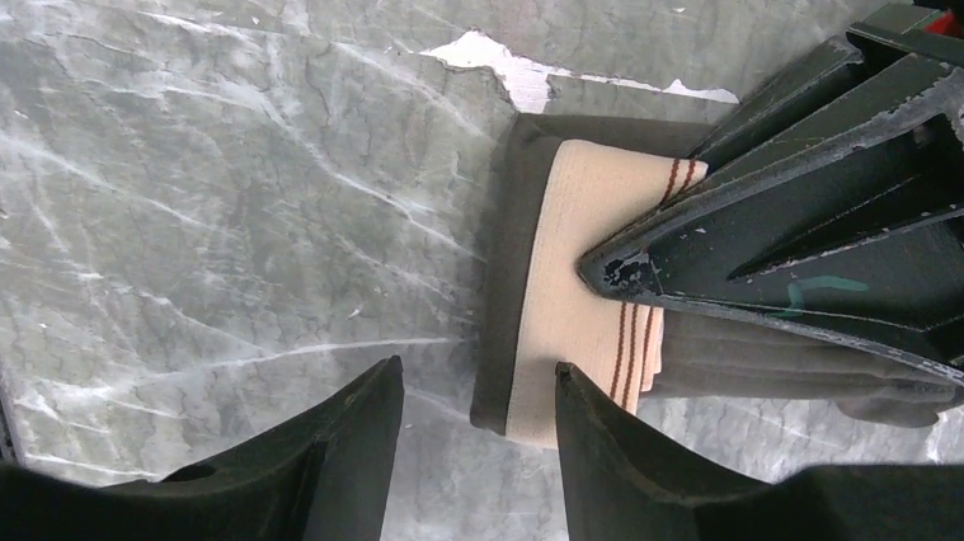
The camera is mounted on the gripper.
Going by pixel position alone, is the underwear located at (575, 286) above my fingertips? yes
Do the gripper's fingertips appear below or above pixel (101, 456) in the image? above
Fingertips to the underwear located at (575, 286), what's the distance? 4 cm
